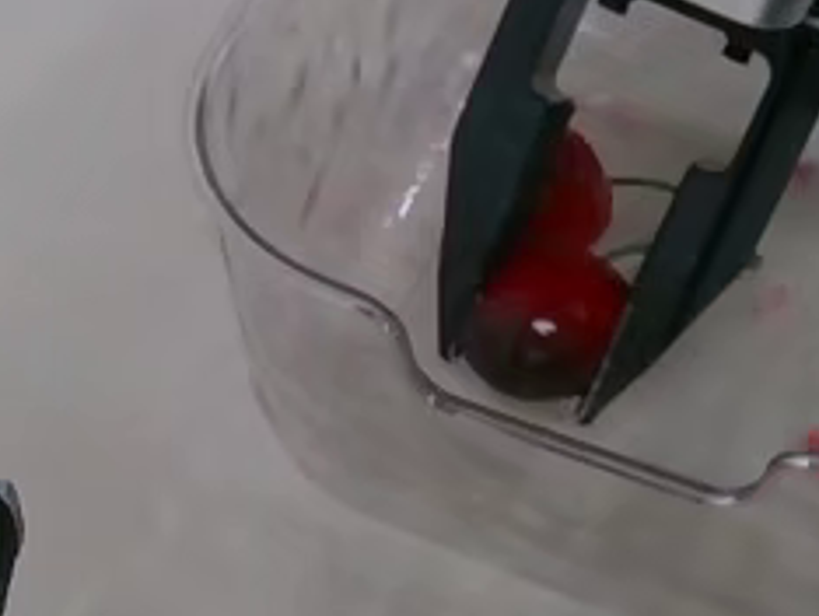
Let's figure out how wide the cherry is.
2.4 centimetres
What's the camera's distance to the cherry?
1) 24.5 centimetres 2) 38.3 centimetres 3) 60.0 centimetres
1) 24.5 centimetres
